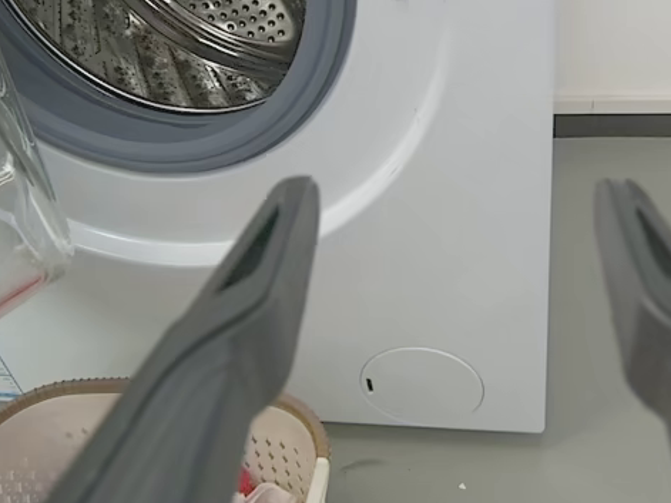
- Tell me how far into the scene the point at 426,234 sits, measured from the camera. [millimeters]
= 545
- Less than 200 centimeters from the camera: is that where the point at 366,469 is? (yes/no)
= Yes.
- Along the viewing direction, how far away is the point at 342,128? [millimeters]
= 520
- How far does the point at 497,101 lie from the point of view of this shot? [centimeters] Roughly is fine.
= 46
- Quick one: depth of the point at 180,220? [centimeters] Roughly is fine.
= 61
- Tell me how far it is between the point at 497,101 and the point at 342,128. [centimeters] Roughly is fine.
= 12
